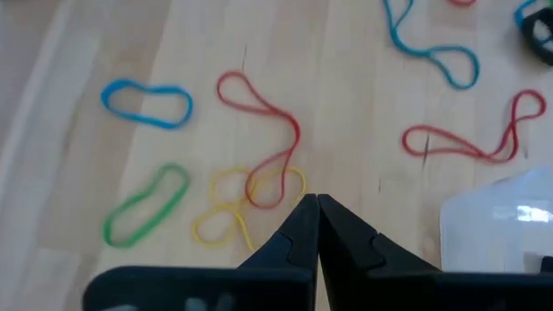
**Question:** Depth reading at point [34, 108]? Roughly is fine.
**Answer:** Approximately 9 inches

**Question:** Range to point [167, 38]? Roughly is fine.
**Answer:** Approximately 10 inches

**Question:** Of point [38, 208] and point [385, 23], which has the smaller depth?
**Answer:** Point [38, 208]

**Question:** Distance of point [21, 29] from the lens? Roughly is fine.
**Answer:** Approximately 10 inches

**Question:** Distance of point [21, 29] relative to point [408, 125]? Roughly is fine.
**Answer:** Approximately 13 inches

